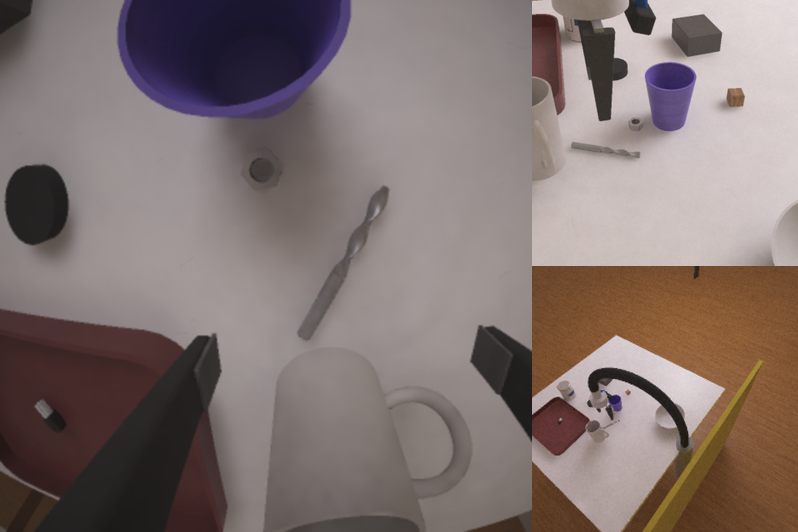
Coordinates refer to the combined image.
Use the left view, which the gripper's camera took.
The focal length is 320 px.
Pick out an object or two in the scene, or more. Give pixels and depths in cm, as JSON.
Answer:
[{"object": "cup", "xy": [229, 52], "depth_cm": 14.4}, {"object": "tray", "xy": [68, 389], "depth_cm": 23.0}, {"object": "mug", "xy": [349, 450], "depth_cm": 11.5}, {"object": "cap", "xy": [36, 203], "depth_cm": 16.8}, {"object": "nut", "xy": [247, 171], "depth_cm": 15.7}, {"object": "plug", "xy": [51, 417], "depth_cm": 23.2}]

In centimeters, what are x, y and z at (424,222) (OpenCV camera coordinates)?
(8.9, -2.5, 16.5)

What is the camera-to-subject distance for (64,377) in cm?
22.6

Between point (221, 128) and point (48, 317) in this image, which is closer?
point (221, 128)

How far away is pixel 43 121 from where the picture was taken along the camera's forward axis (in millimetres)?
166

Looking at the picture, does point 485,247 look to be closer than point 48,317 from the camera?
Yes

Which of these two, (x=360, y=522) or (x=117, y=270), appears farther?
(x=117, y=270)

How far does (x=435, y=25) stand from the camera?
12.8 centimetres

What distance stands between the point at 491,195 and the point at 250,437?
0.785ft

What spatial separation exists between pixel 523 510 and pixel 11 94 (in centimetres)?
75.5

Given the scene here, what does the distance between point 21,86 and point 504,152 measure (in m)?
0.33

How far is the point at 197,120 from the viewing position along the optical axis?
0.16 metres

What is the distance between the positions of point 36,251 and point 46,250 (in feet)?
0.04

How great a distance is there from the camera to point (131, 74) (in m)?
0.08

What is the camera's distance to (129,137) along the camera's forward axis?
0.17m

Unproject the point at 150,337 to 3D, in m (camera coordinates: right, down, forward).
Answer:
(-0.076, 0.046, 0.197)

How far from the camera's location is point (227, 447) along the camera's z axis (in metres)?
0.23

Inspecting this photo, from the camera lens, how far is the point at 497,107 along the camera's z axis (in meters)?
0.14
